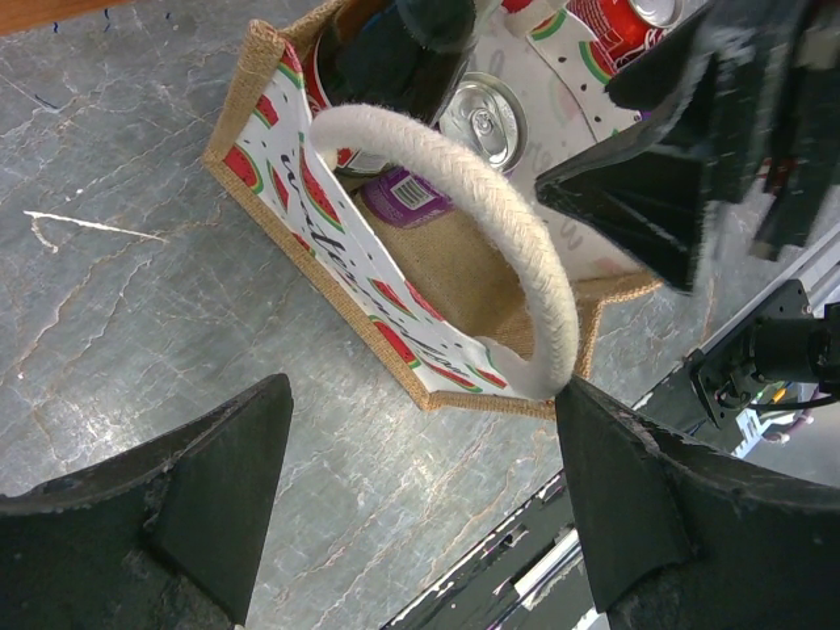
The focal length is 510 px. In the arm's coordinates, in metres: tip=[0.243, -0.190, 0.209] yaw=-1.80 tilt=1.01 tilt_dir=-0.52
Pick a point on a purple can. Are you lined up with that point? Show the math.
Purple can: pixel (482, 118)
Going straight down, the gripper lands at: (294, 364)
Error right in the picture ≈ 0.071 m
Error up in the picture ≈ 0.126 m
Picture right, in the arm's axes = (cos(yaw), sin(yaw)) = (cos(-1.80), sin(-1.80)) = (-0.227, -0.974)
Picture up, in the arm's axes = (-sin(yaw), cos(yaw)) = (0.974, -0.227)
Move = error right × picture right + error up × picture up = 0.071 × (-0.227, -0.974) + 0.126 × (0.974, -0.227) = (0.107, -0.098) m
Target = tip + move = (0.243, -0.190) + (0.107, -0.098) = (0.350, -0.288) m
Length of the move = √(0.107² + (-0.098)²) = 0.145 m
Lined up (within 0.02 m)? 0.145 ≥ 0.02, so no
